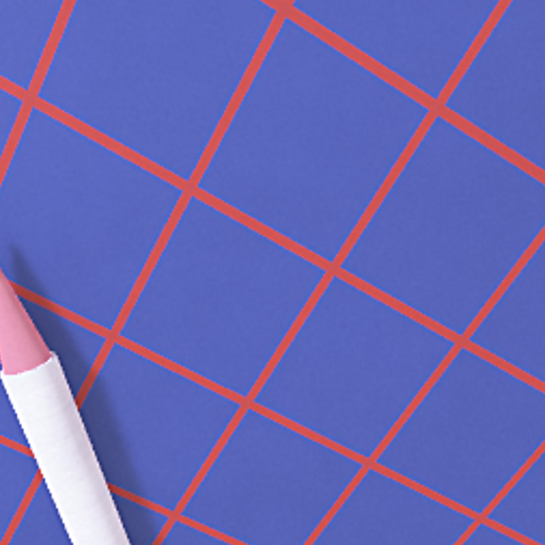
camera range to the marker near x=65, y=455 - 13.5 centimetres
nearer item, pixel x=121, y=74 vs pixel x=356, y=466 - pixel x=121, y=74
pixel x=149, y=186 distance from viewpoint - 14.4 centimetres
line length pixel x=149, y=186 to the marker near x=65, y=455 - 7.3 centimetres
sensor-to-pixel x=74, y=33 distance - 13.4 centimetres
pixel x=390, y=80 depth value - 15.4 centimetres
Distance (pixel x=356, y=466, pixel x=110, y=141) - 11.7 centimetres
